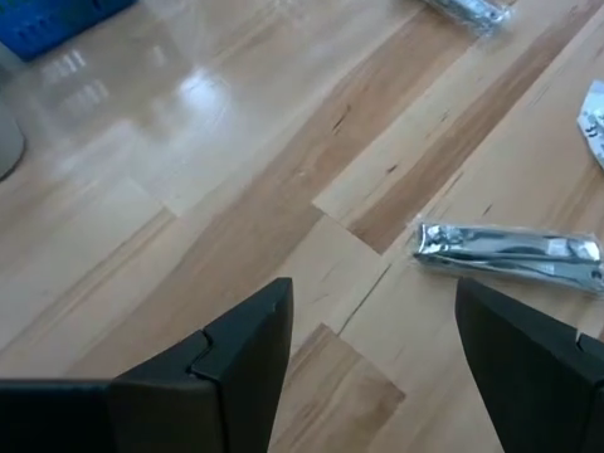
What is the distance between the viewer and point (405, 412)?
0.149 metres

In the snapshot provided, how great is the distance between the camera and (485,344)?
0.083 m

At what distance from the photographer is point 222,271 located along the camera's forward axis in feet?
0.615

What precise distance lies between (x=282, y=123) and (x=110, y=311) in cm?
12.6

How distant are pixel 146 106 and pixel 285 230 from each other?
0.401ft

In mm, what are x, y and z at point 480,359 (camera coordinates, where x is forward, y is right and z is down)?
(85, 39, 29)

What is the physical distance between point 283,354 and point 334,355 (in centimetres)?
7.3

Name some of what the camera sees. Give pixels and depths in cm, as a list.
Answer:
- silvery packet (511, 253): 16.7 cm

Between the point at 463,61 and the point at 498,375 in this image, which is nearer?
the point at 498,375

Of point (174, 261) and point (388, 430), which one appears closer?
point (388, 430)

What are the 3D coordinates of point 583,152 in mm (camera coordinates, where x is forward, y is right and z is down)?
(191, 140, -37)

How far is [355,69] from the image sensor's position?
0.238 metres

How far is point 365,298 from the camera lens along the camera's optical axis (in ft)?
0.564

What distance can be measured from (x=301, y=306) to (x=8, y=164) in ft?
0.593

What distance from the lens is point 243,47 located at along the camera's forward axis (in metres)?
0.261

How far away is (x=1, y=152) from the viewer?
22.6 cm

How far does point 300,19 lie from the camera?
26.7 cm

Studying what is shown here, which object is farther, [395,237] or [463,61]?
[463,61]
